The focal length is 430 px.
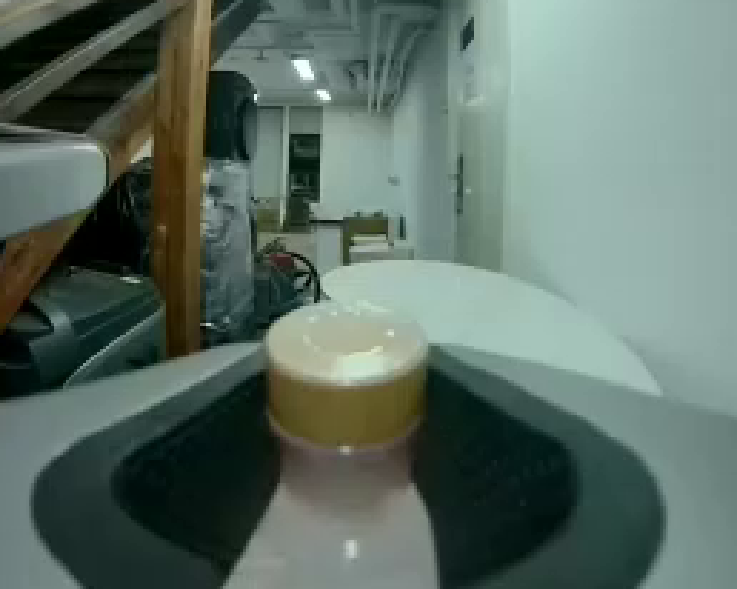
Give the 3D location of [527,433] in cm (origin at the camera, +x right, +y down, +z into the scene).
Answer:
(2.6, 2.4, 7.5)

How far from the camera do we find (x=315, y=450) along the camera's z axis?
0.10 meters

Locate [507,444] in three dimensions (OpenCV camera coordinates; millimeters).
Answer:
(24, 28, 80)

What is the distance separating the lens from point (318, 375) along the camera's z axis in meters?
0.09

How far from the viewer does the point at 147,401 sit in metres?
0.08

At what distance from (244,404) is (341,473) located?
1.09 inches

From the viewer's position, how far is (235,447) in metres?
0.09

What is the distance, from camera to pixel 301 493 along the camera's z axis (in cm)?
11.0

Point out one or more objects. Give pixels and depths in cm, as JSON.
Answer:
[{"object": "single tan cap", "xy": [344, 378], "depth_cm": 9.0}]

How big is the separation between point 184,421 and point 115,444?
0.01 meters

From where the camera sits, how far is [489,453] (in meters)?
0.09

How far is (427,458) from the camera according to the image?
0.344ft

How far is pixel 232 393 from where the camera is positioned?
9.0cm
